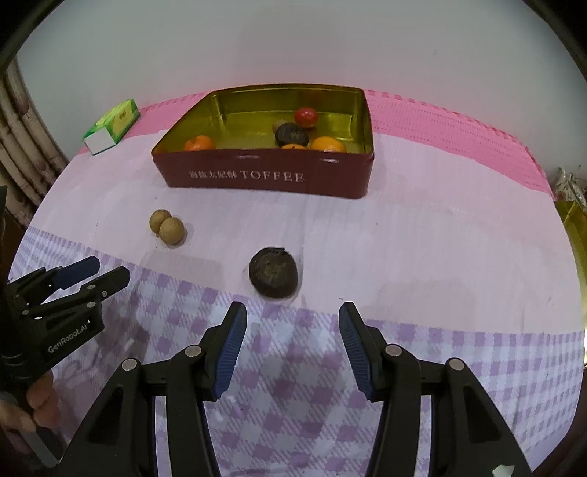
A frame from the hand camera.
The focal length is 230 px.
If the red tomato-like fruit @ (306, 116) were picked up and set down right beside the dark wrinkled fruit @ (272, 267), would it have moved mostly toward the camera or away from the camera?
toward the camera

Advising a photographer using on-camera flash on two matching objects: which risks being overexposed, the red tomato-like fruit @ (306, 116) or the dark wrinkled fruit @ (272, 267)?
the dark wrinkled fruit

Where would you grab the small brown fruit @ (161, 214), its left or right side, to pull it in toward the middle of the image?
right

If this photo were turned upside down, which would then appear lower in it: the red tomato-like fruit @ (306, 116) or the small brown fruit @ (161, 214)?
the red tomato-like fruit

